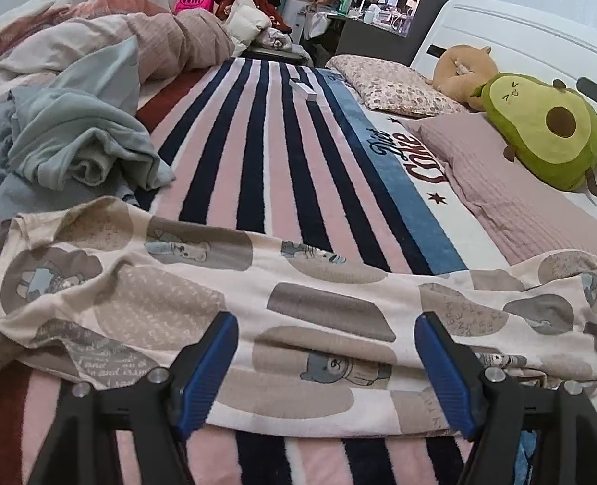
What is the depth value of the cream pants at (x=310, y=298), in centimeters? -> 24.2 cm
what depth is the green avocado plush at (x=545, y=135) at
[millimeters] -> 471 mm
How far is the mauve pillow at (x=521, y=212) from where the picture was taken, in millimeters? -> 392 mm
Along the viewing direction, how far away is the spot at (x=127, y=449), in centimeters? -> 13.5 cm
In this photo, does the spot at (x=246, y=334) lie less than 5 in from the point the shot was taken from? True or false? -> False
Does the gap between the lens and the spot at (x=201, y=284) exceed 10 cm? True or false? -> True
